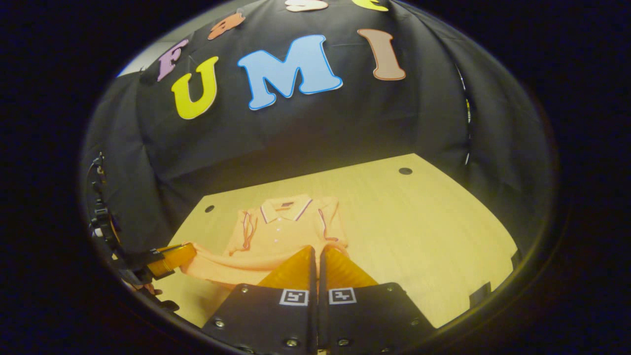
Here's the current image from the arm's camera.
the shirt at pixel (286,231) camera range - 15.3 inches
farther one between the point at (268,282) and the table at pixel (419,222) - The table at pixel (419,222)
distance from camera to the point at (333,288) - 2.9 inches
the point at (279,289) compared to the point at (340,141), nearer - The point at (279,289)
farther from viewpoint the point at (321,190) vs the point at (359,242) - The point at (321,190)
